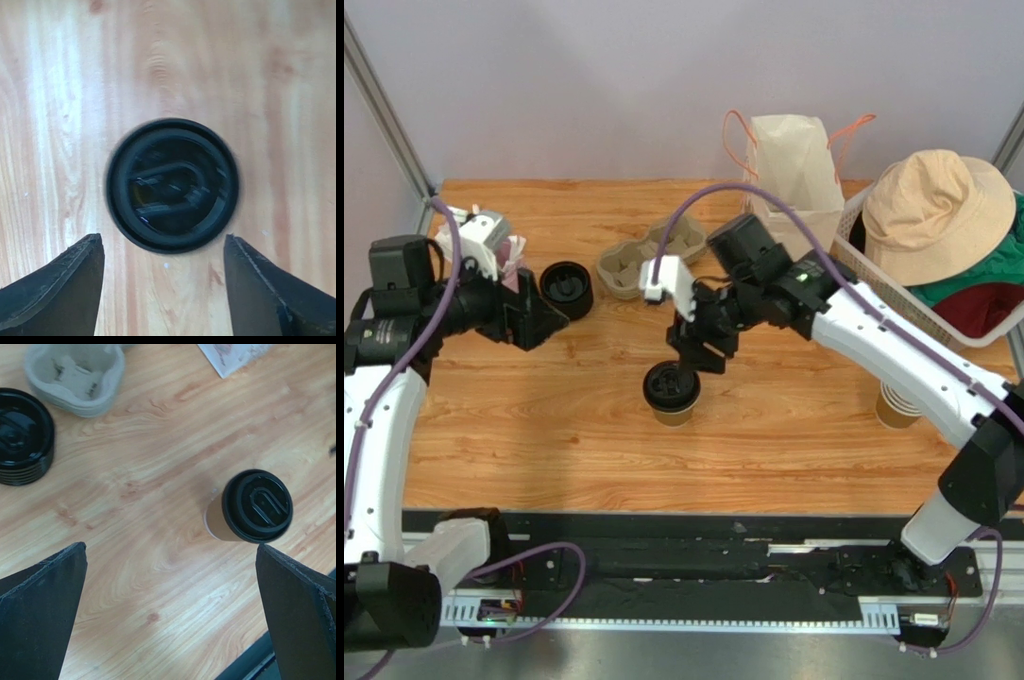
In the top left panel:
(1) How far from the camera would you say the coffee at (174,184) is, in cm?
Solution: Around 24.0 cm
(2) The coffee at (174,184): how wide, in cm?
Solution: Around 8.5 cm
